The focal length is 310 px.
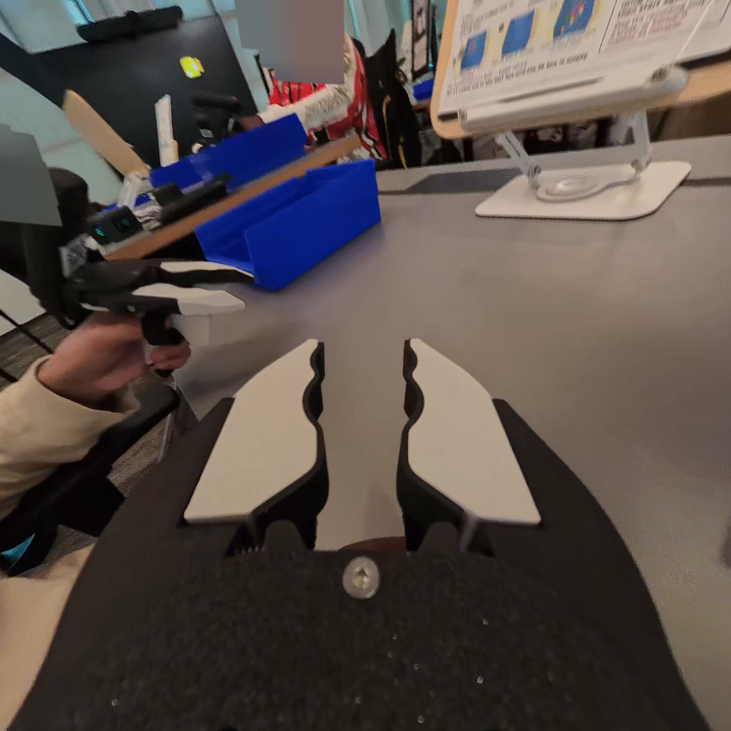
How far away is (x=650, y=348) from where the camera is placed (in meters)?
0.224

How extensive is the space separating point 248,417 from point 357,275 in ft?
1.321

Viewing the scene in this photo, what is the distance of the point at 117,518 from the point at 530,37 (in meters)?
0.518

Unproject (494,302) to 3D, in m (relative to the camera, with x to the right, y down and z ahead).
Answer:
(0.133, -0.064, 0.315)

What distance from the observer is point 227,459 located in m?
0.073

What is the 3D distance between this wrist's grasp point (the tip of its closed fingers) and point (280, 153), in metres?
0.985

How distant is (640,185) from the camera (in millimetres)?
391

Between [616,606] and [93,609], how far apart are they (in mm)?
84

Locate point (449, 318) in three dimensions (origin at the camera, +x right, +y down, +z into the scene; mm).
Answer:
(87, -49, 320)

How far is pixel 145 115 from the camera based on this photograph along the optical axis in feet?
9.579

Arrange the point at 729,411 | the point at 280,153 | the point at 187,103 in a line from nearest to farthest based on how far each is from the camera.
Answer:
the point at 729,411
the point at 280,153
the point at 187,103

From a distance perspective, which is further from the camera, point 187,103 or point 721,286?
point 187,103

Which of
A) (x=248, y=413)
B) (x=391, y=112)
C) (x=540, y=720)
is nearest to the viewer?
(x=540, y=720)

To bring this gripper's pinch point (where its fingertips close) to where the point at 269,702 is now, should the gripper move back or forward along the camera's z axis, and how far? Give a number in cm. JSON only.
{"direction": "back", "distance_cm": 10.6}

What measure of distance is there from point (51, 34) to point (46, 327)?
9.836 feet

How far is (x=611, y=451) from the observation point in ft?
0.597

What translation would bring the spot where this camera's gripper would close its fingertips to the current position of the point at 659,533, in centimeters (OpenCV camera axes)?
(14.4, 9.1, 0.6)

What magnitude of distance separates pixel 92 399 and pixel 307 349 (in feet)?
1.122

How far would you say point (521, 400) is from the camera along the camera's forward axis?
225mm

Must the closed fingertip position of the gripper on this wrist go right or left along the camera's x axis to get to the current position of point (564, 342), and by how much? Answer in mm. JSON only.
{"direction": "right", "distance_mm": 164}

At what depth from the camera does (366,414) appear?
258 mm

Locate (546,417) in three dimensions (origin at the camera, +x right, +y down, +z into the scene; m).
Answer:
(0.124, 0.036, 0.209)

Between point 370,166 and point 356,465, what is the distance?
0.524m

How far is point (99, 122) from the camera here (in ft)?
2.931

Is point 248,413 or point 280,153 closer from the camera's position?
point 248,413

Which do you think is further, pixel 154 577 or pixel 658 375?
pixel 658 375

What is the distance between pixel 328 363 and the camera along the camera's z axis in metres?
0.324
